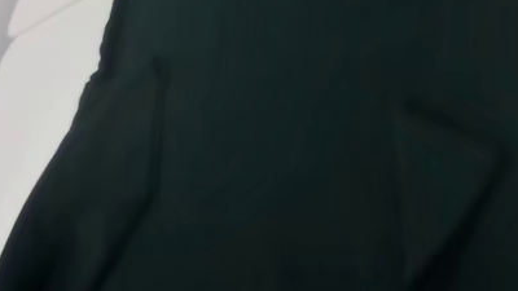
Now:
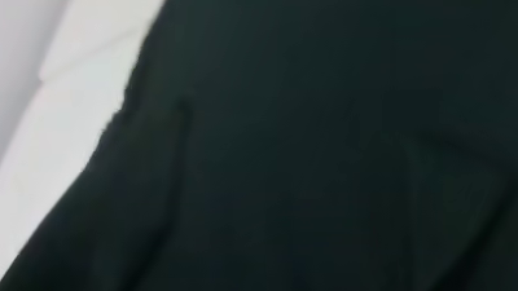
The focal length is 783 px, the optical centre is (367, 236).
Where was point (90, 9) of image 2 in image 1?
out of view
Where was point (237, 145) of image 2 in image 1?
[219, 110]
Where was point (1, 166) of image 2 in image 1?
out of view
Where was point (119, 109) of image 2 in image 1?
[97, 70]
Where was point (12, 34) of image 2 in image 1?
out of view
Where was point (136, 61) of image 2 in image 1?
[109, 19]
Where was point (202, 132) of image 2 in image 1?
[182, 96]
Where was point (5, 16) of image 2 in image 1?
out of view
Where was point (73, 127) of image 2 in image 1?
[48, 88]
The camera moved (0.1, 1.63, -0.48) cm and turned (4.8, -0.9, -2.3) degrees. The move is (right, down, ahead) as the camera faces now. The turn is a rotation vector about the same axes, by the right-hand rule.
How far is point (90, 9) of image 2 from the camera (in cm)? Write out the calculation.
In image 1: out of view, so can't triangulate
Depth: about 84.2 cm
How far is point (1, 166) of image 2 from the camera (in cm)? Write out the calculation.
In image 1: out of view, so can't triangulate
Depth: about 82.8 cm
